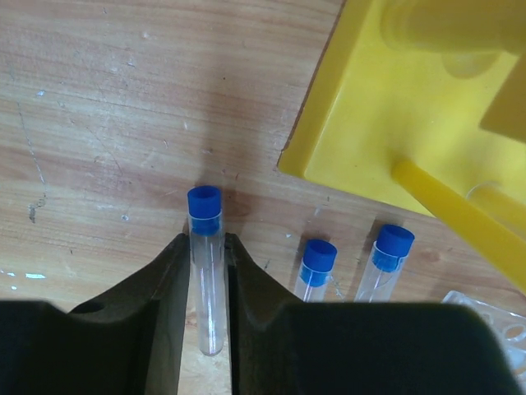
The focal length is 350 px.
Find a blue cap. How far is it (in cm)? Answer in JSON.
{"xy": [320, 250], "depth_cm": 14.6}
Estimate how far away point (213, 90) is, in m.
0.13
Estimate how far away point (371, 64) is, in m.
0.11
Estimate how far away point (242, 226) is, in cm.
14.8
